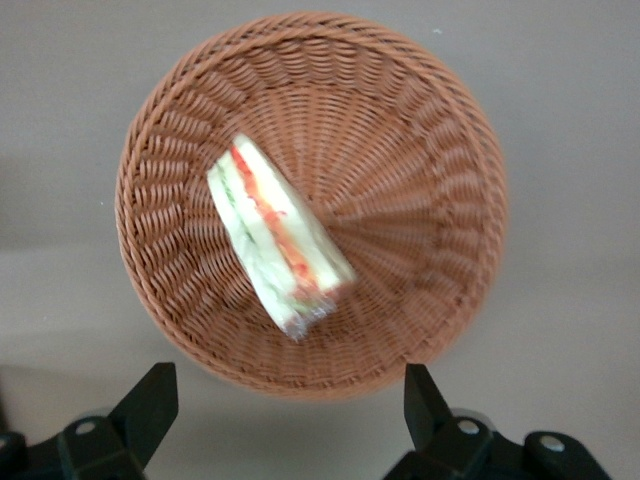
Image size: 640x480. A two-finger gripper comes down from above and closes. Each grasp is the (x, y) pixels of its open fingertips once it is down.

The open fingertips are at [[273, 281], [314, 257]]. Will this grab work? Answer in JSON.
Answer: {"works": false, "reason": "too_narrow"}

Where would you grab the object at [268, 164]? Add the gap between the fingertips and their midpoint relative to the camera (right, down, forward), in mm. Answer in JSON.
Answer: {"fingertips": [[246, 295], [334, 231]], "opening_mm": 72, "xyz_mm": [-21, 12, 248]}

